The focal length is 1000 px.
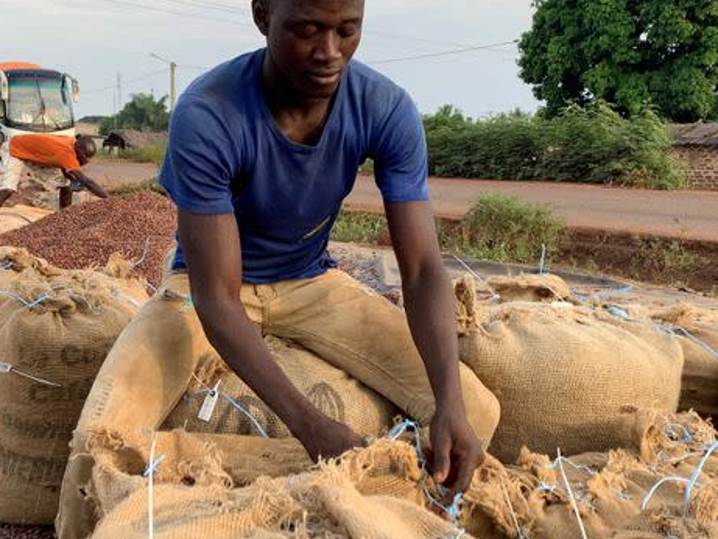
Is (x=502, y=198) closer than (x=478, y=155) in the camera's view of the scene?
Yes

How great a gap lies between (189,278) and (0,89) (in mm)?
26325

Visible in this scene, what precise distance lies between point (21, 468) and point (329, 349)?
113 centimetres

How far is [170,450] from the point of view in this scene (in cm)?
211

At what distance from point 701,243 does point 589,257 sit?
1130mm

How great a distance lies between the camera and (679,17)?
93.3ft

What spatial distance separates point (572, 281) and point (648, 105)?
71.5 ft

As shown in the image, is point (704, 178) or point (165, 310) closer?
point (165, 310)

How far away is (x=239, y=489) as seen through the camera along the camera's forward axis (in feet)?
5.89

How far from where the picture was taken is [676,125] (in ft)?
89.7

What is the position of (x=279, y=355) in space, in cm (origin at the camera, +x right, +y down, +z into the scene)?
(-21, 22, 258)

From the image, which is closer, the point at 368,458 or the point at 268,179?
the point at 368,458

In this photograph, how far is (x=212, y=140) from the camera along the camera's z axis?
7.39 feet

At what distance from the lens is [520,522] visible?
2.04 m

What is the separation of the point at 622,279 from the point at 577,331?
6.07 m

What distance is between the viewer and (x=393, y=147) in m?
2.50

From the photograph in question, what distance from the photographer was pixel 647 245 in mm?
10724

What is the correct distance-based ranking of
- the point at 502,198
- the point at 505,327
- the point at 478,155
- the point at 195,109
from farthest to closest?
the point at 478,155, the point at 502,198, the point at 505,327, the point at 195,109

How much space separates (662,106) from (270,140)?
28.7m

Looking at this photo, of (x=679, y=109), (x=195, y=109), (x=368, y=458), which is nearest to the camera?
(x=368, y=458)

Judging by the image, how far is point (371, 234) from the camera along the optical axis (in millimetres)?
12344

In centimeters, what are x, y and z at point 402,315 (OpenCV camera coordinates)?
(11, 12, 263)

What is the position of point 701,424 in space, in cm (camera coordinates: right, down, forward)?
(88, 40, 263)
